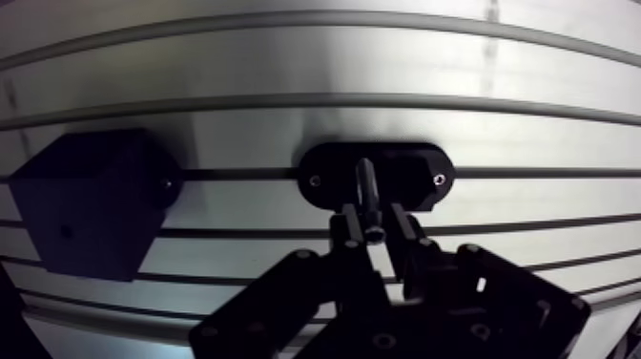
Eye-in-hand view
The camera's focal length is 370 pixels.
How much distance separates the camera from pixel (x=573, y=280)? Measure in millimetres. Roughly 295 mm.
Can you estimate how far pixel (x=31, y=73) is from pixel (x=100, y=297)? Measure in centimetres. 22.3 cm or so.
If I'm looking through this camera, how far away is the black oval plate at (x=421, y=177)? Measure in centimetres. Roughly 22.8 cm.
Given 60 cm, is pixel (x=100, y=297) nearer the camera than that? yep
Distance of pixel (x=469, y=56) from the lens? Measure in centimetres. Pixel (x=469, y=56) sits about 20.0 cm away.
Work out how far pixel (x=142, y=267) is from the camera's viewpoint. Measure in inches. Maybe 11.4 in.
